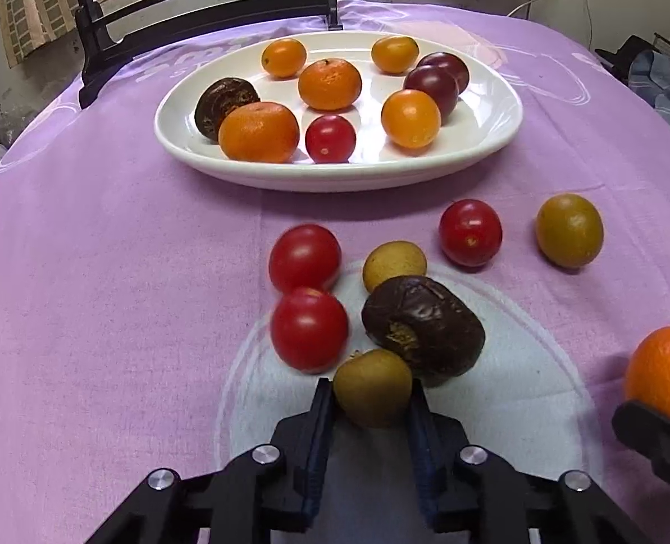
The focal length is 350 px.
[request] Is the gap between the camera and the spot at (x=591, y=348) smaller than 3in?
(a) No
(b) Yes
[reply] a
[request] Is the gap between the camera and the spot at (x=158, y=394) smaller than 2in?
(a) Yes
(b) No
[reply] b
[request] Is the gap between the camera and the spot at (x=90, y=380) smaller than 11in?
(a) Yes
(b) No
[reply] a
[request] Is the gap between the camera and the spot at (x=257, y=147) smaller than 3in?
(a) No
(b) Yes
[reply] a
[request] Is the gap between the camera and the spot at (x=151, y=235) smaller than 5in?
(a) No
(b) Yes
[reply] a
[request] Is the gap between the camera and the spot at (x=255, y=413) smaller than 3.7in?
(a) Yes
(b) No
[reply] b
